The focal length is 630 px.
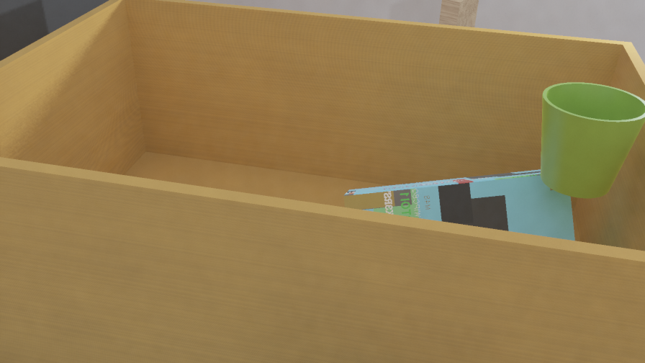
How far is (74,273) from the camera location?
1.540 ft

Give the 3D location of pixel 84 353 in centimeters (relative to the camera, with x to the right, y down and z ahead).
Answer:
(-19.6, 14.2, 51.8)

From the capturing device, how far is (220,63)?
0.789 meters

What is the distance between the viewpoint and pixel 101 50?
0.735m

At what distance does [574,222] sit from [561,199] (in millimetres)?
216

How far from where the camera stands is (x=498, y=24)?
2.772 metres

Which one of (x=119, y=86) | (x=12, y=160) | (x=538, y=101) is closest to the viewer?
(x=12, y=160)

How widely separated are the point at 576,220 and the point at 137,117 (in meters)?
0.581

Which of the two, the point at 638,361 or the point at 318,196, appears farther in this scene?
the point at 318,196

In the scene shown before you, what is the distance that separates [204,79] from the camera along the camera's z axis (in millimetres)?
806

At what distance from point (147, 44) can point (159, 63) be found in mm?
28

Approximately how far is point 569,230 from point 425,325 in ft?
0.742

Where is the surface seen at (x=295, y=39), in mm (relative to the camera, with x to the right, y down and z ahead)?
(-32, -169, 751)

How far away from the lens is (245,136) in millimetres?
837

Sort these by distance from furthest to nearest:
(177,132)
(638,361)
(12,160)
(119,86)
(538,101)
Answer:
1. (177,132)
2. (119,86)
3. (538,101)
4. (12,160)
5. (638,361)

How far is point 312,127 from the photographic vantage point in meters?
0.808

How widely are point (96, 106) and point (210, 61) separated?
0.490 feet

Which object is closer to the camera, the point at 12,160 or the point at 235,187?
the point at 12,160

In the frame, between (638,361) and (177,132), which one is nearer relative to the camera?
(638,361)

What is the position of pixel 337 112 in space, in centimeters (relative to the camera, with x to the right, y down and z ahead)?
(1.9, -8.6, 79.0)

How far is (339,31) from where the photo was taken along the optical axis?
2.409ft

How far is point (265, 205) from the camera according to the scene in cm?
39.8

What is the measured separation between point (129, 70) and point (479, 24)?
2.273 meters
